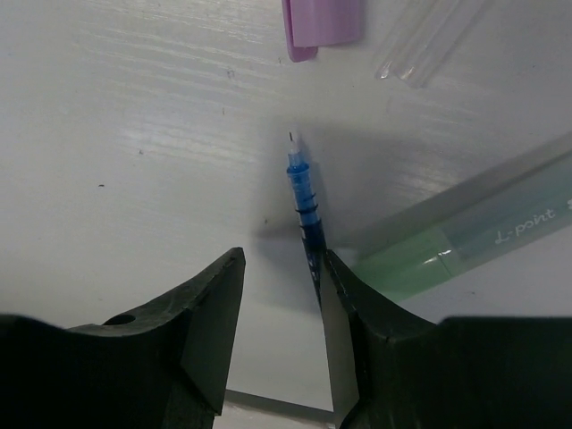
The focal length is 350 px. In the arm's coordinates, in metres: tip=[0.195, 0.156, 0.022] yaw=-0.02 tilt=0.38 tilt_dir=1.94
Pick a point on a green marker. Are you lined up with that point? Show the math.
Green marker: pixel (529, 210)
Going straight down, the gripper lands at: (284, 242)
Offset right in the image ≈ 0.090 m
Offset up in the image ≈ 0.029 m
Image right, in the arm's axes = (cos(yaw), sin(yaw)) = (cos(-0.02), sin(-0.02)) = (1.000, -0.020)
Image up, in the arm's axes = (-sin(yaw), cos(yaw)) = (0.020, 1.000)
Move = offset right × image right + offset up × image up = 0.090 × (1.000, -0.020) + 0.029 × (0.020, 1.000) = (0.091, 0.027) m
Target = tip + move = (0.195, 0.156) + (0.091, 0.027) = (0.286, 0.183) m
Length of the move = √(0.091² + 0.027²) = 0.095 m
Lined up (within 0.02 m)? 0.095 ≥ 0.02, so no
